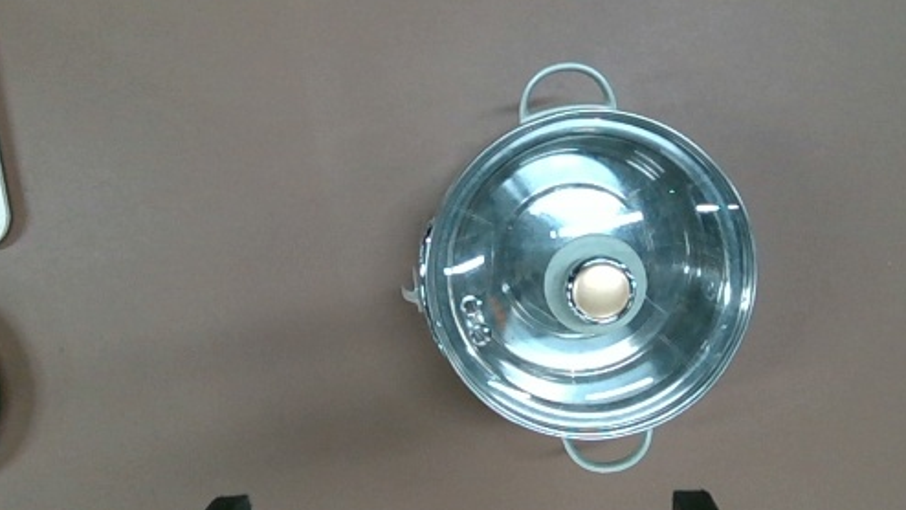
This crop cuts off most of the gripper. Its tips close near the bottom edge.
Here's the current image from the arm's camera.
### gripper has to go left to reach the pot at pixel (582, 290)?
No.

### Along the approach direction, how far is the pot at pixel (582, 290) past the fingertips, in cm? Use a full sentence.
Along where the gripper points, the separation between its tips and the pot at pixel (582, 290) is 30 cm.

